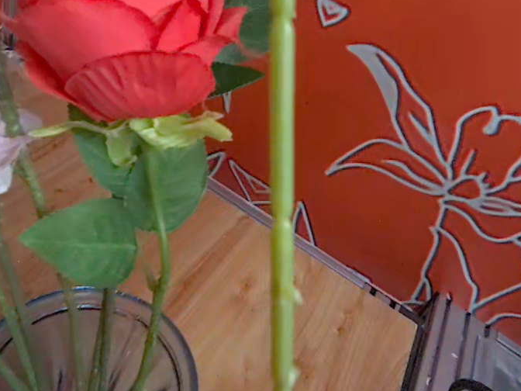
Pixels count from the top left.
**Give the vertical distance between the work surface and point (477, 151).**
7.6 in

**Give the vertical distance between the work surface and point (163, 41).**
14.4 in

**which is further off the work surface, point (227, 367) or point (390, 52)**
point (390, 52)

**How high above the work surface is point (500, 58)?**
11.5 in

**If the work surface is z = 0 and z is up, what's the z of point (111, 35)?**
14.3 in

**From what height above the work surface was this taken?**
17.5 in

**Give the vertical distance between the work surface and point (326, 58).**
7.8 in

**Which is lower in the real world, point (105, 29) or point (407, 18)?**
point (407, 18)

